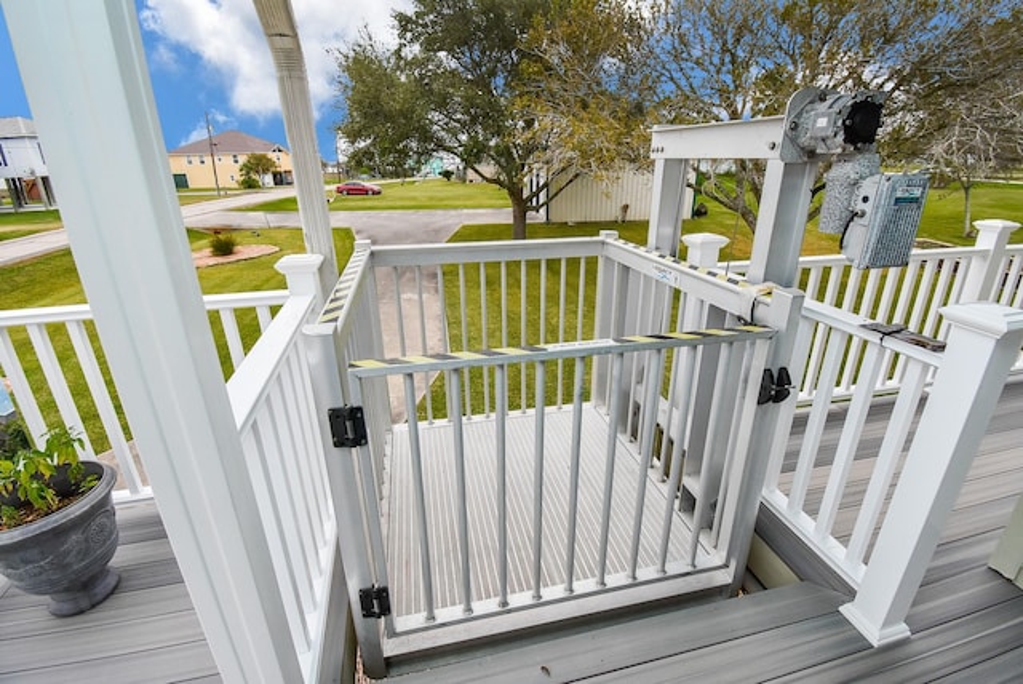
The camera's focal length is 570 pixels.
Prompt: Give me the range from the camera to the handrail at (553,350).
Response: The camera is 147 cm from the handrail at (553,350).

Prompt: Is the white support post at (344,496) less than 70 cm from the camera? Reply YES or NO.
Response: NO

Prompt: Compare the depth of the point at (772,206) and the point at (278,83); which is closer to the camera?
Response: The point at (772,206) is closer to the camera.

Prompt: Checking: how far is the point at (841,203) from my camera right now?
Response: Close to 153 cm.

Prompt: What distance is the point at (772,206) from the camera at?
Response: The point at (772,206) sits about 170 cm away.

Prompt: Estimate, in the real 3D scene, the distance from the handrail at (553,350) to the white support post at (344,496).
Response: Roughly 67 cm.

